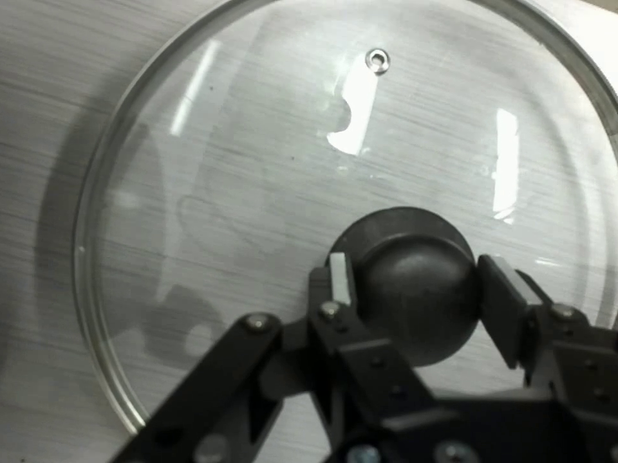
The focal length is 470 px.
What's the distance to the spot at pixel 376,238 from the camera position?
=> 0.165 meters.
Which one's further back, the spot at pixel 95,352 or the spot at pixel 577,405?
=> The spot at pixel 95,352.
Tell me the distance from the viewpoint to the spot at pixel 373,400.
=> 0.087 meters.
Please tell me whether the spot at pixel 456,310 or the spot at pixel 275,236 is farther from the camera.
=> The spot at pixel 275,236.
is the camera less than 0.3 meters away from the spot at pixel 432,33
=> Yes.
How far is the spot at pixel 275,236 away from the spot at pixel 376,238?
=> 0.065 meters.
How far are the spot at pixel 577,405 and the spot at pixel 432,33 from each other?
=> 0.175 meters.
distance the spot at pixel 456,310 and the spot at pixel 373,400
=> 0.081 meters.
